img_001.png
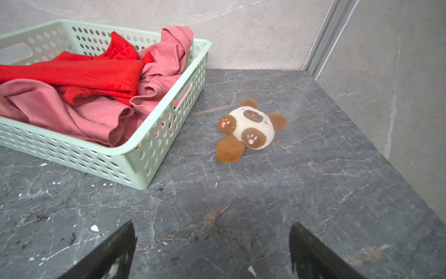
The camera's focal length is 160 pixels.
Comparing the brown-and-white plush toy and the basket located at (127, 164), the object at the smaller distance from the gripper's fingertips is the basket.
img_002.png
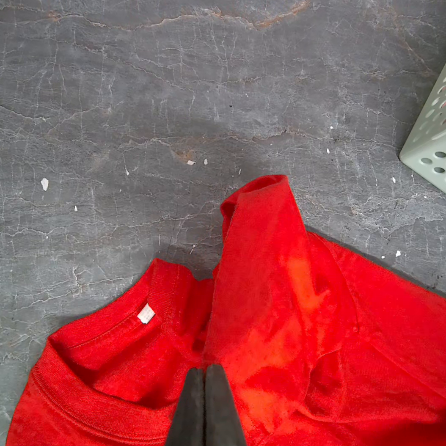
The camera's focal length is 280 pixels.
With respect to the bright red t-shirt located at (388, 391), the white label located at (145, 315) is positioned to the left in the frame.
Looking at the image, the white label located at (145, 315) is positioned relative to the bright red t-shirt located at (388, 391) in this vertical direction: up.
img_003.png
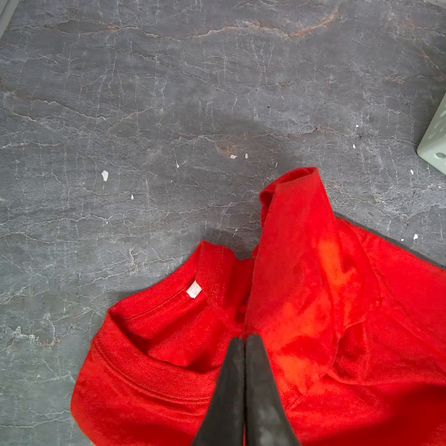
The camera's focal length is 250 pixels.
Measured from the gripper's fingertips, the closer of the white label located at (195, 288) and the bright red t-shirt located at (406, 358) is the white label.
